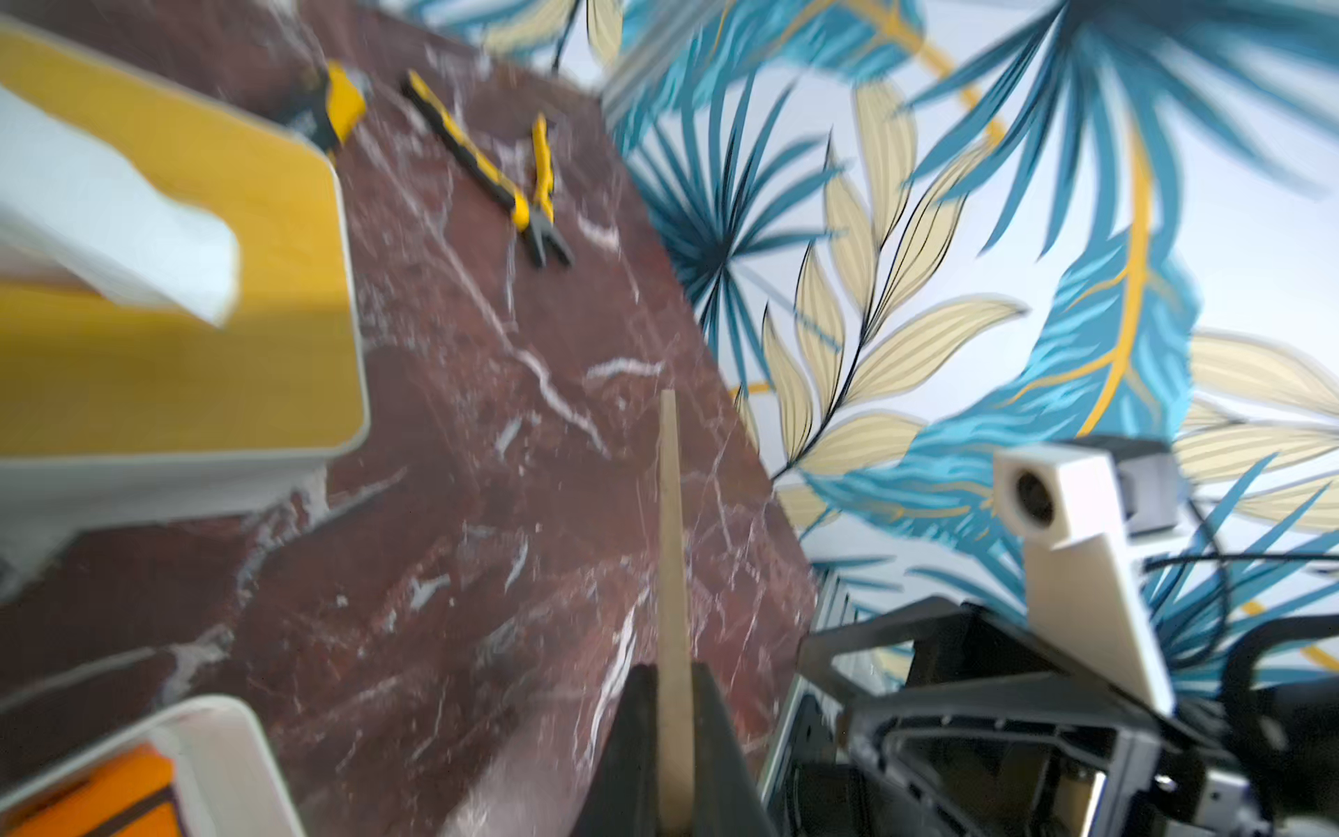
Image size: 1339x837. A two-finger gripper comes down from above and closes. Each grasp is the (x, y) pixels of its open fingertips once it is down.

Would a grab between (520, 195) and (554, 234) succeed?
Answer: Yes

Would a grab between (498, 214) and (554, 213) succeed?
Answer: Yes

